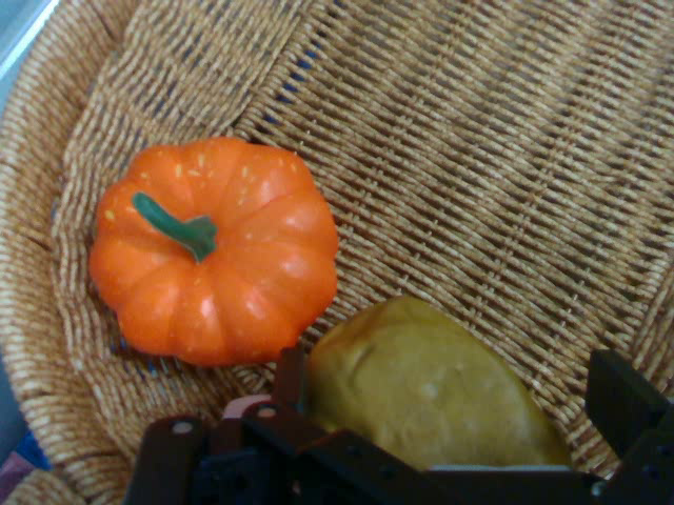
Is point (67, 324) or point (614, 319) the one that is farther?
point (614, 319)

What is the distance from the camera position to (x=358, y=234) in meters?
0.249

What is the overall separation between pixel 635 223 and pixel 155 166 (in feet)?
0.574

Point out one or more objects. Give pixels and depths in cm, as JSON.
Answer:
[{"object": "basket floor", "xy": [473, 159], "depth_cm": 25.2}, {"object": "green stem", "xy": [196, 231], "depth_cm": 19.2}]

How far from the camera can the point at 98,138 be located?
22.7 centimetres

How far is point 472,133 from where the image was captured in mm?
255

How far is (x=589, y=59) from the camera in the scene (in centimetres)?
25.9

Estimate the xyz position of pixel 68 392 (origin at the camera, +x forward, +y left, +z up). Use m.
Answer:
(0.189, 0.079, -0.042)

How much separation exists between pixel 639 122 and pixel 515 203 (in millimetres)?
59

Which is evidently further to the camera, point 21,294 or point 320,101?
point 320,101

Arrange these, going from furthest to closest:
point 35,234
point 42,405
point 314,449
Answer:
point 35,234 > point 42,405 > point 314,449

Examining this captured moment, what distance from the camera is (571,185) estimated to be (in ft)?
0.812

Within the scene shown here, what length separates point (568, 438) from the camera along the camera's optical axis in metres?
0.225

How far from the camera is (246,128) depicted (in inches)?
10.27

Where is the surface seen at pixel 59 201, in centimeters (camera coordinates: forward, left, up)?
(21.5, 9.3, 1.7)

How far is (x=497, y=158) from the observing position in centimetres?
25.2

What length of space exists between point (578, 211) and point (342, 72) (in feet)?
0.360

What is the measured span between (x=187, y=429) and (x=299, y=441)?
0.069ft
